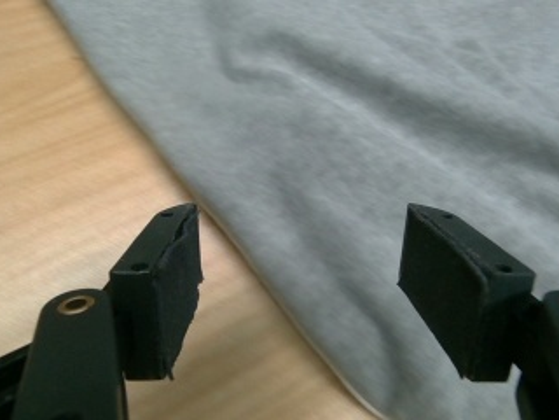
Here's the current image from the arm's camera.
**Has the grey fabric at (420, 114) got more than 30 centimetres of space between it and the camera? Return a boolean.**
False

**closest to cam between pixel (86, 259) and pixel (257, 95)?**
Pixel (86, 259) is the nearer one.

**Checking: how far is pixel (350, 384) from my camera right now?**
Close to 12.5 centimetres.

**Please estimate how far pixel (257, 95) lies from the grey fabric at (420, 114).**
Looks like 7.6 centimetres.

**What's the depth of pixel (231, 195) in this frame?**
14.9 centimetres from the camera.

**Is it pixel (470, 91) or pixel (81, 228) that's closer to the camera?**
It looks like pixel (81, 228) is nearer.

